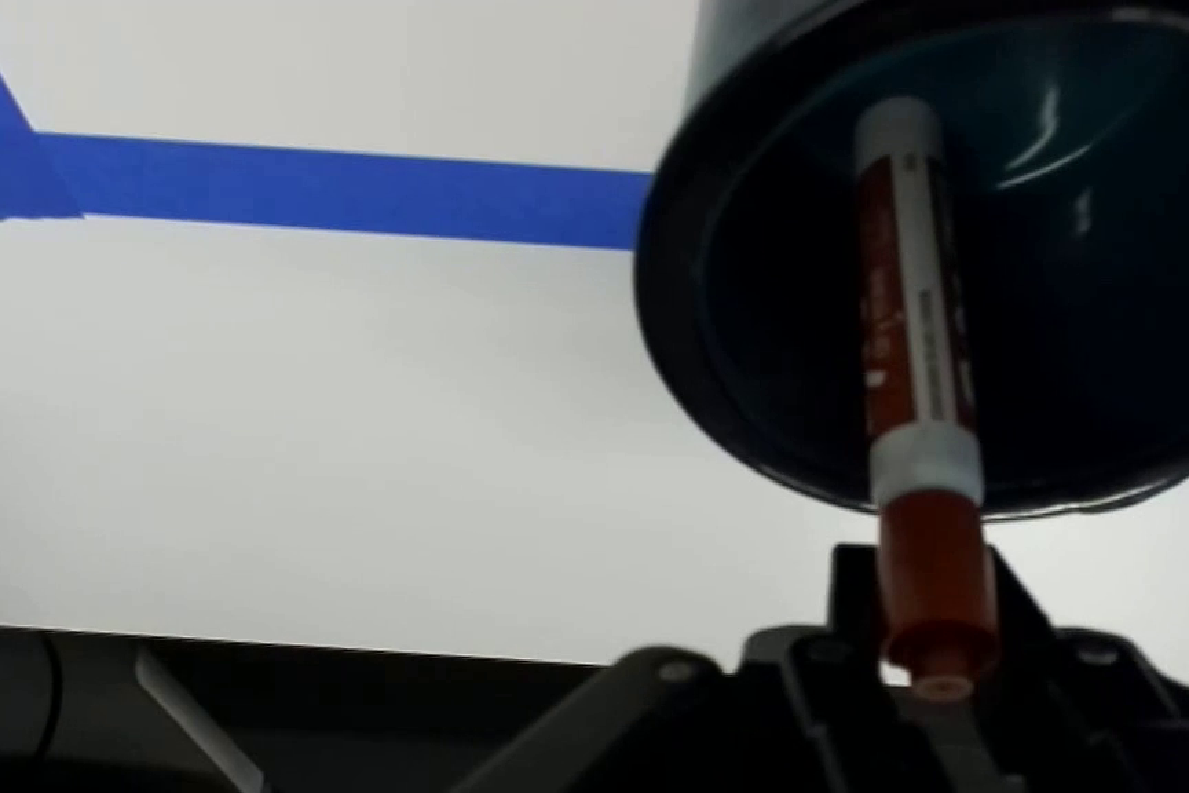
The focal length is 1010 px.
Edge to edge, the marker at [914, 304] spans 1.6 centimeters.
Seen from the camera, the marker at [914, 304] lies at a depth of 15.5 centimeters.
